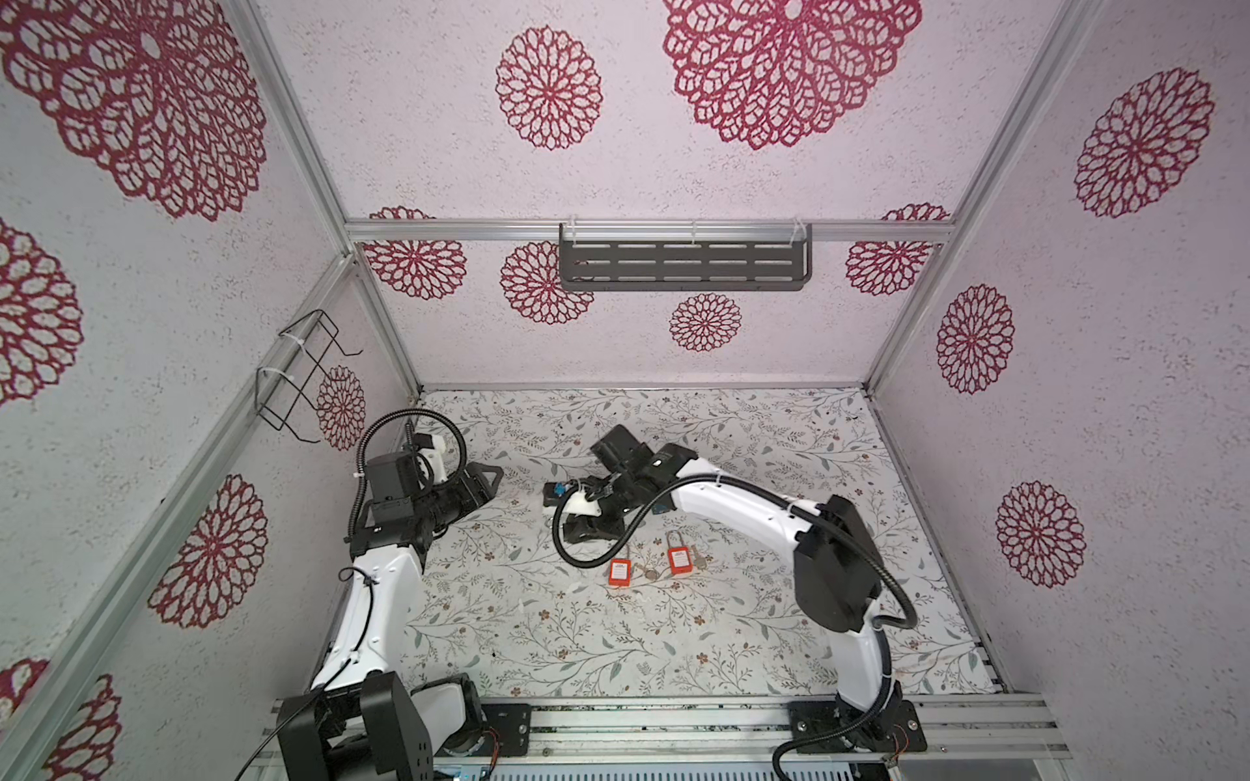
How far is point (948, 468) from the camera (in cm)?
101.1
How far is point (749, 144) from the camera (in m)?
0.840
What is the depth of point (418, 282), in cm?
104.3
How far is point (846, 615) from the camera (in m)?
0.516
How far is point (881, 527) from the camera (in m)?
0.994
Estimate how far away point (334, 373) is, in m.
0.941
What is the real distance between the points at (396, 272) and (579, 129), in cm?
48.7
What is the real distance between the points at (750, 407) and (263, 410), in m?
0.973
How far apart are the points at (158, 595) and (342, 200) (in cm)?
70.9
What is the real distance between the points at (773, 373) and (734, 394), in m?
0.131
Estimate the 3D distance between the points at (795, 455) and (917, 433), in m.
0.285
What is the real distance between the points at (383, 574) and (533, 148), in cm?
72.8
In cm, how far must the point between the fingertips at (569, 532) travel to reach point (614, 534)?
11.0
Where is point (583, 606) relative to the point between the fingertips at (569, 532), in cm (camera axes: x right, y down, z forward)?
1.8, 14.8, 5.2
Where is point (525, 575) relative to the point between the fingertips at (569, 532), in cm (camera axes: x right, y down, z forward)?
-9.4, 10.1, 8.8
